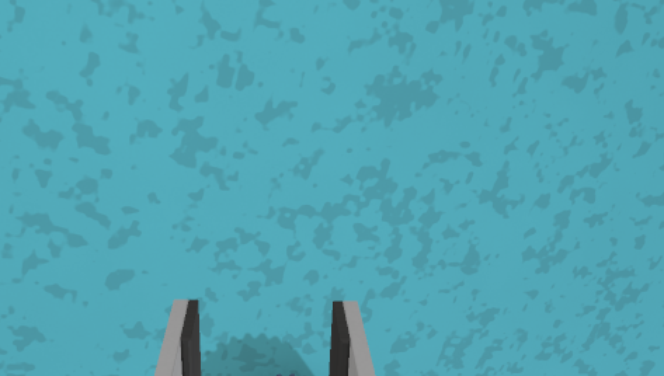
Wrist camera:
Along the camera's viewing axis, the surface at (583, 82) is 8.3 in out.
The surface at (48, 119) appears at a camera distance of 6.4 in.
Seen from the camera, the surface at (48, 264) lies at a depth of 7.0 in.
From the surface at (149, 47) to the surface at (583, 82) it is 5.3 in.
